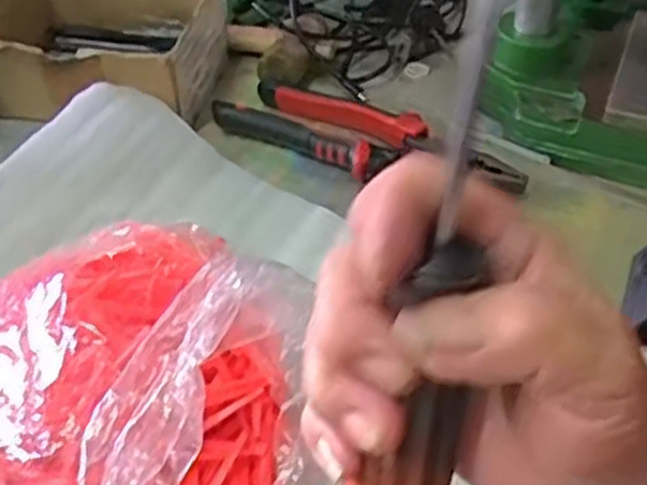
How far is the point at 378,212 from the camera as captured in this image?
0.652 ft

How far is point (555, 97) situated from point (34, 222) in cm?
37.1

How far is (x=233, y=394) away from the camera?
400mm

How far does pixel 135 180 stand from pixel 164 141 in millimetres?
36

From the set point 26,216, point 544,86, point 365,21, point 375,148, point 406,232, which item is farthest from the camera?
point 365,21

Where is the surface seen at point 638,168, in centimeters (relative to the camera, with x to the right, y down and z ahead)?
(22.3, -5.2, 58.4)

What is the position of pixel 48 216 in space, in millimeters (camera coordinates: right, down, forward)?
(-166, -16, 519)

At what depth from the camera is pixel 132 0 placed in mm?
681

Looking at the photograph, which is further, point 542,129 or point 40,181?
point 542,129

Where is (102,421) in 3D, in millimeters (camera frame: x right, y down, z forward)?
(-80, 65, 310)

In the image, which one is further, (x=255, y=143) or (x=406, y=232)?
(x=255, y=143)

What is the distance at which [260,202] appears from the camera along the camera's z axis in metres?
0.565

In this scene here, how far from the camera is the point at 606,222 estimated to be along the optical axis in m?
0.540

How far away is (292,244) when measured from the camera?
54.3 cm

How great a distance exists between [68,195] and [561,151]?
33.9 cm

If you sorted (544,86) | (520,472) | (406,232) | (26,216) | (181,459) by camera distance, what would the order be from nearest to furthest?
1. (406,232)
2. (520,472)
3. (181,459)
4. (26,216)
5. (544,86)

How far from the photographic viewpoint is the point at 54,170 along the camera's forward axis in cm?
52.6

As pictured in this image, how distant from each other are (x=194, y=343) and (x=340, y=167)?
0.275m

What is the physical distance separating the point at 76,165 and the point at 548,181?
311 millimetres

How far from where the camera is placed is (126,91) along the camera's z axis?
569 millimetres

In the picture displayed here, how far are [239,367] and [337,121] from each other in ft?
0.849

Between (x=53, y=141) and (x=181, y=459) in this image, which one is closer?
(x=181, y=459)

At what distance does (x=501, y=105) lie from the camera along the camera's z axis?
2.093 ft
